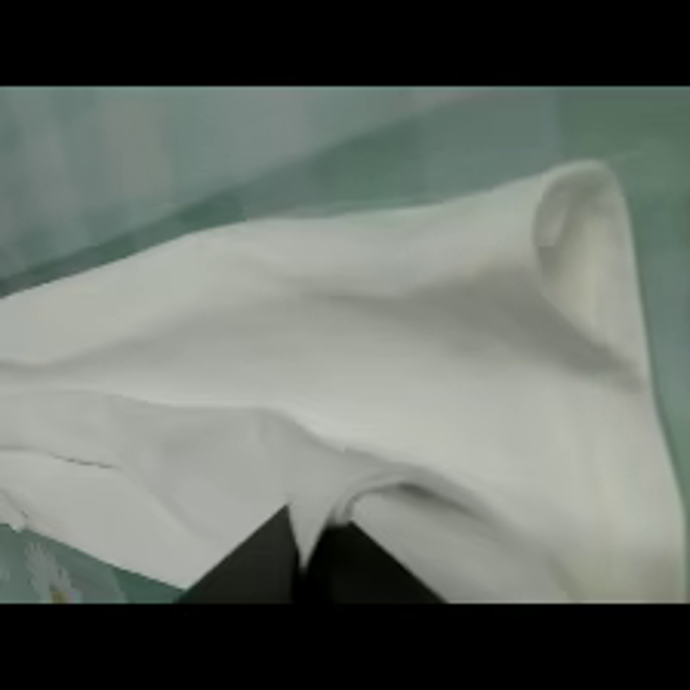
<question>What is the direct line distance between the spot at column 56, row 201 and the spot at column 93, row 235? I need it in centimeters.</question>
<answer>Approximately 3.2 centimetres</answer>
<question>Which object lies further away from the lens, the spot at column 365, row 158 or the spot at column 93, row 235?</question>
<answer>The spot at column 93, row 235</answer>
<question>The spot at column 423, row 137 or the spot at column 90, row 177: which one is nearer the camera?</question>
<answer>The spot at column 423, row 137</answer>
<question>Who's farther from the camera here, the spot at column 56, row 201 or the spot at column 269, row 207?</question>
<answer>The spot at column 56, row 201</answer>
<question>I'm wondering how far the spot at column 269, row 207 is from the spot at column 90, row 177. I need it in centimeters.</question>
<answer>Approximately 11.4 centimetres</answer>
<question>Measure the spot at column 423, row 137 to the spot at column 312, row 189, straight line. I need it in centimeters.</question>
<answer>Approximately 4.4 centimetres</answer>
